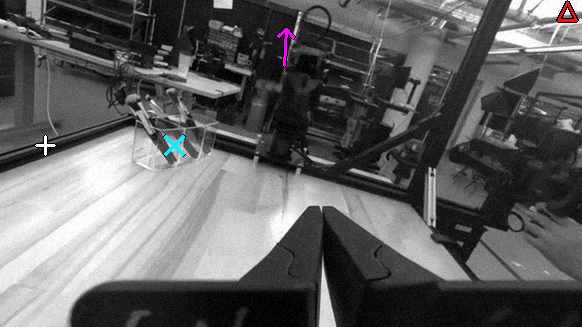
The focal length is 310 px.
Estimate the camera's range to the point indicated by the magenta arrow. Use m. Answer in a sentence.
The picture puts the point indicated by the magenta arrow at a depth of 4.03 meters.
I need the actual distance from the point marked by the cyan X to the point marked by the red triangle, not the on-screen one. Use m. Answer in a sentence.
The point marked by the cyan X and the point marked by the red triangle sit about 5.22 meters from each other.
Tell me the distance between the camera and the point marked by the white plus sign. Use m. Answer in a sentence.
From where the picture was taken, the point marked by the white plus sign is about 0.49 meters away.
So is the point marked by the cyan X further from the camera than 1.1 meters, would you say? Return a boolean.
False
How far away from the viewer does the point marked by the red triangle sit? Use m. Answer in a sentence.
In this image, the depth of the point marked by the red triangle is roughly 3.80 meters.
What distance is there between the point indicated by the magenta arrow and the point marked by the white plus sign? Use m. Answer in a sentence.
From the point indicated by the magenta arrow to the point marked by the white plus sign it is 3.95 meters.
